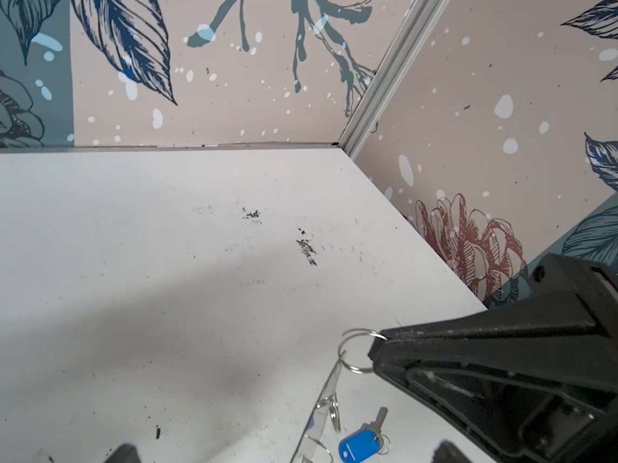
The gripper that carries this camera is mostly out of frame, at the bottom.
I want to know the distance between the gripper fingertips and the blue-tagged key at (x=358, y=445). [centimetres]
30.3

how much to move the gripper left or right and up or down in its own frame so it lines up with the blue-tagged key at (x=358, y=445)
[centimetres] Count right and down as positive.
7.5, 23.4

